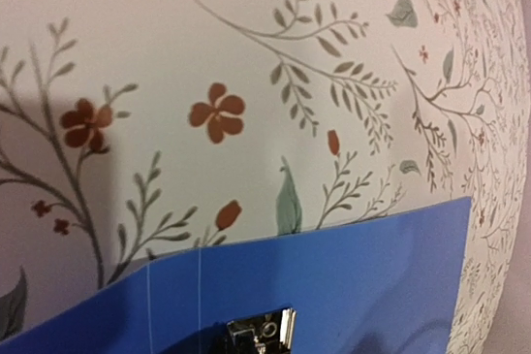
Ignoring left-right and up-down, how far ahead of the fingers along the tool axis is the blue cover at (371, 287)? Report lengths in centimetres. Estimated 4.6 centimetres.
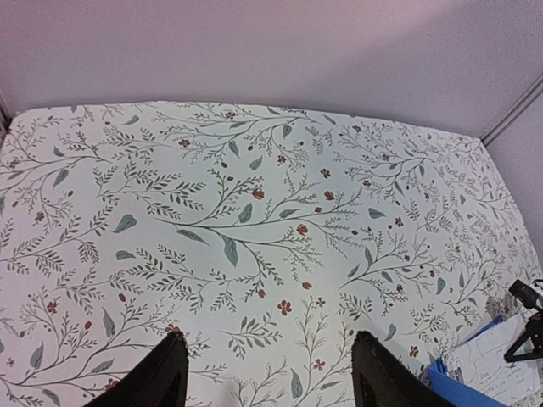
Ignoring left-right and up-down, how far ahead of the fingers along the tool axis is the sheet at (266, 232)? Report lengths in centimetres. Estimated 24.4 centimetres.
